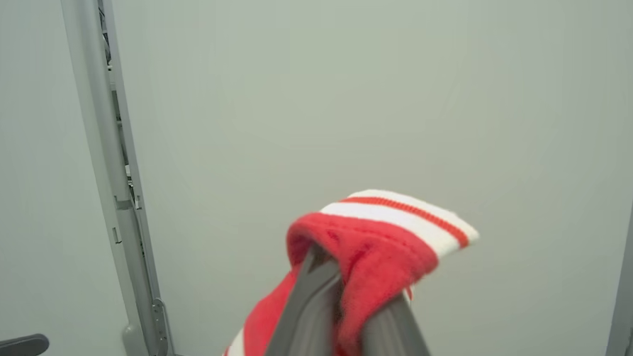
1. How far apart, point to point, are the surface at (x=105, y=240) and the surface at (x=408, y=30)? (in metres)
0.701 m
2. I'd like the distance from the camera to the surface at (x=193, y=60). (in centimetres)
70.2 cm
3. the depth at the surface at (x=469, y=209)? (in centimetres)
58.4 cm
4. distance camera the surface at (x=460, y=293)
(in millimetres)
609 mm
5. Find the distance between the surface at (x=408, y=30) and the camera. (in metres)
0.560 m
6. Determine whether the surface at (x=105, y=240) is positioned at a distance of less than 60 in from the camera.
yes
